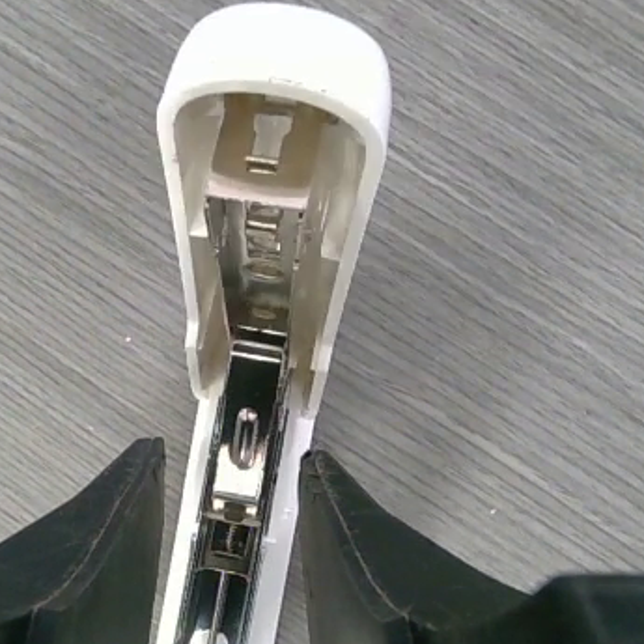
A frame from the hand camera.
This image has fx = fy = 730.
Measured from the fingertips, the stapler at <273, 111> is 7.7 cm away.
